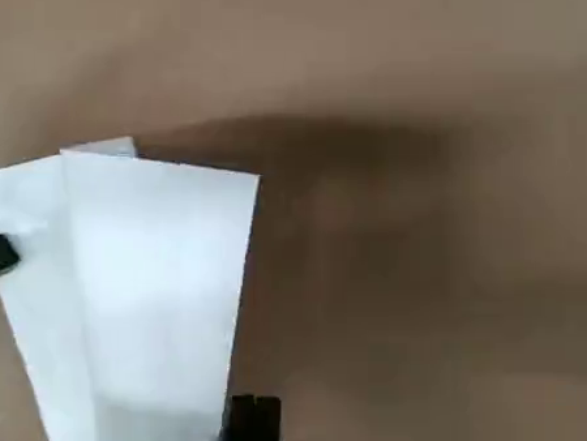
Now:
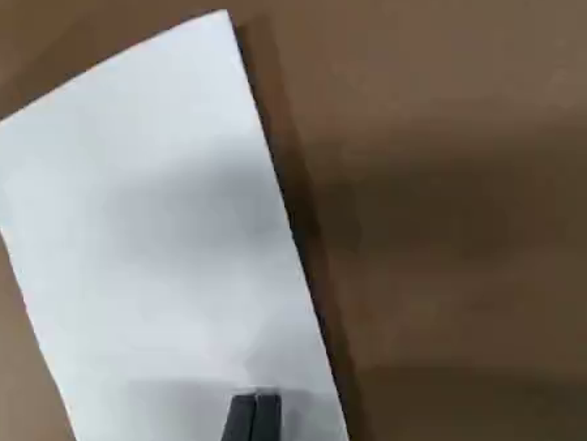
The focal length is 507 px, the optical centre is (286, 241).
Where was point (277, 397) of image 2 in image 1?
on the gripper
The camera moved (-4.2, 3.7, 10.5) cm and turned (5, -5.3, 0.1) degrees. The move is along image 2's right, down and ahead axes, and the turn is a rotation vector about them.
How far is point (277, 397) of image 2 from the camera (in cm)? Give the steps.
In image 1: it moves with the camera, so can't triangulate
Depth ≈ 14.4 cm
